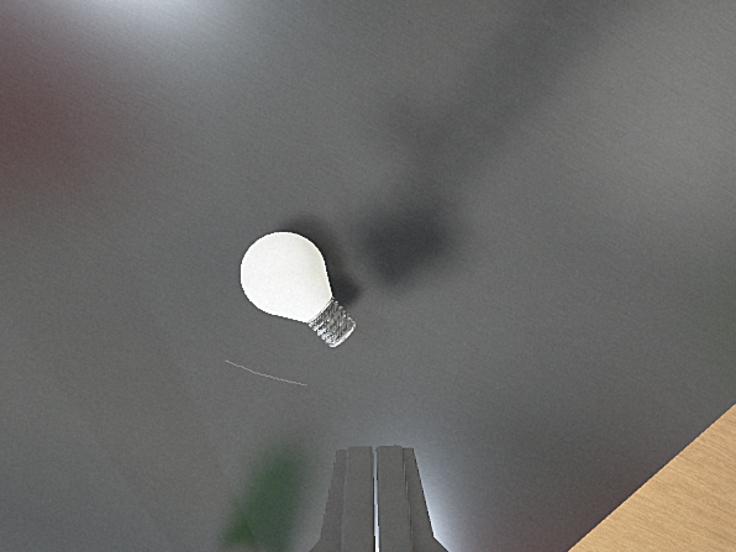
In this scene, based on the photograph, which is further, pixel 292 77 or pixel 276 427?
pixel 276 427

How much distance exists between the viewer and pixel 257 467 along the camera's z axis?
9.20 inches

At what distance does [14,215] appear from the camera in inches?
7.29

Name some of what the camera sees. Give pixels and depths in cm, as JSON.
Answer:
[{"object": "bulb", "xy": [294, 284], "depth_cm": 14.8}]

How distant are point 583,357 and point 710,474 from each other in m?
1.731

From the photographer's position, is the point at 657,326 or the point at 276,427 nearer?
the point at 657,326

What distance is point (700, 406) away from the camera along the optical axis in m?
0.190

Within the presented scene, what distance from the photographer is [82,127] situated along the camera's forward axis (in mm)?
166

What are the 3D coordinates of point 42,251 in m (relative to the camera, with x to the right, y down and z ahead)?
(-0.163, -0.012, 0.191)

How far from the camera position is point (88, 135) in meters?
0.167

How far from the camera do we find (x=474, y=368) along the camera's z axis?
0.194 meters

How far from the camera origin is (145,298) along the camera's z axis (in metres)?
0.196

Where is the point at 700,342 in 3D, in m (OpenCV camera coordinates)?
(0.159, 0.032, 0.177)

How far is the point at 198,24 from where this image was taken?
5.79 inches

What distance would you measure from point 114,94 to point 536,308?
0.691 ft

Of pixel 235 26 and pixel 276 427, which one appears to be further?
pixel 276 427

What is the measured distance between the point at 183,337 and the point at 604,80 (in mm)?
226

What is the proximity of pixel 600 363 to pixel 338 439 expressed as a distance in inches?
5.74
